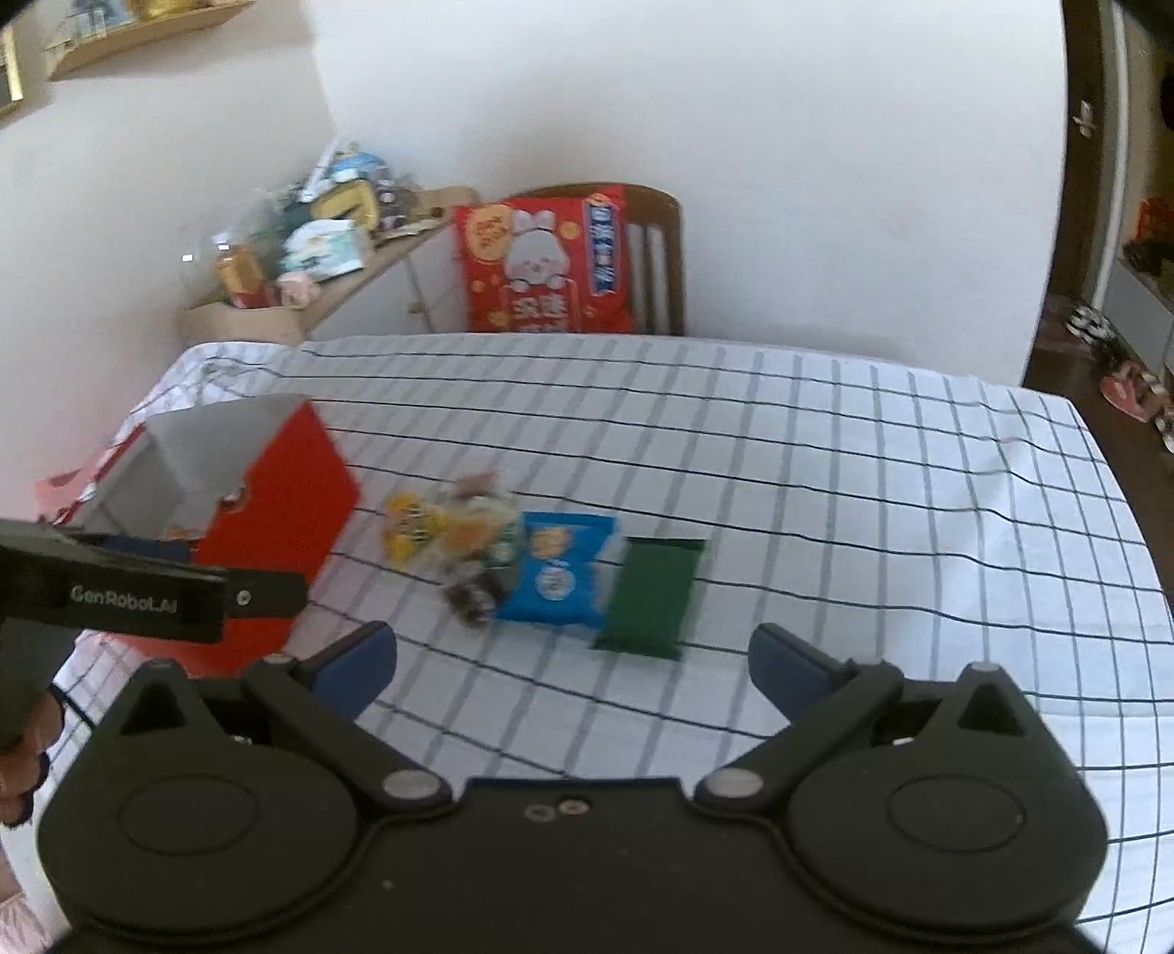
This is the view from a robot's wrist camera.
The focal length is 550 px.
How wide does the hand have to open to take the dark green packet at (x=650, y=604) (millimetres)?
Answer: 45 mm
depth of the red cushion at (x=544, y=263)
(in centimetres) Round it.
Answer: 99 cm
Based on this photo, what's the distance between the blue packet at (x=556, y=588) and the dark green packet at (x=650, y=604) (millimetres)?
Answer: 56 mm
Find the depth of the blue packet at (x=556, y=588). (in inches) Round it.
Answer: 12 in
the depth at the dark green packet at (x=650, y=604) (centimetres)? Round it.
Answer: 31 cm
